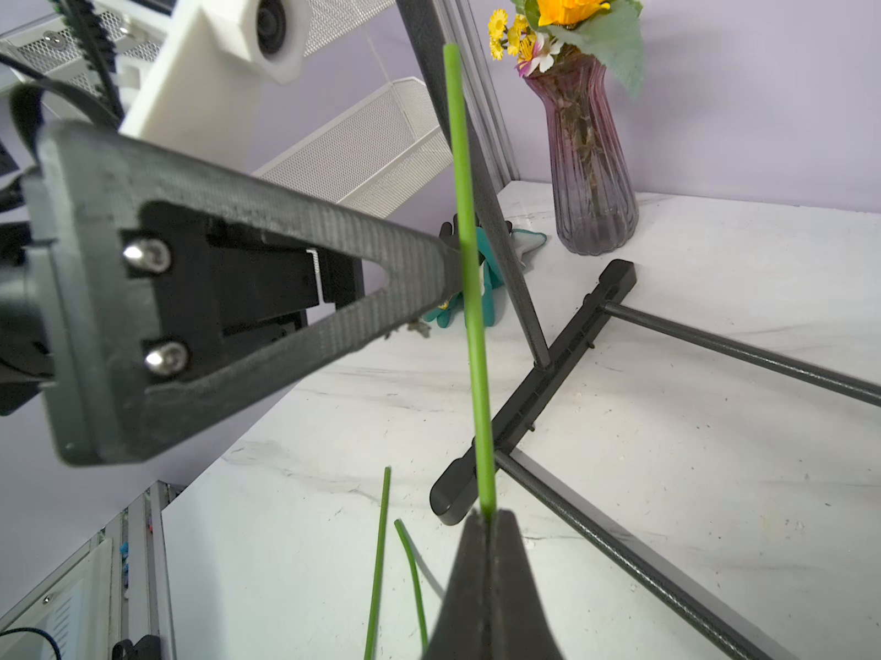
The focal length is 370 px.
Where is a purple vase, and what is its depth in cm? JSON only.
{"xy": [598, 214], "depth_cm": 44.3}
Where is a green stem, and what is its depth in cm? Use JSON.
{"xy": [400, 526], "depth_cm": 33.6}
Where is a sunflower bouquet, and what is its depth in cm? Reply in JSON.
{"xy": [554, 28], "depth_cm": 28.1}
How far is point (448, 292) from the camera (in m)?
0.090
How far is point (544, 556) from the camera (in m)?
0.279
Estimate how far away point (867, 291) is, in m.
0.321
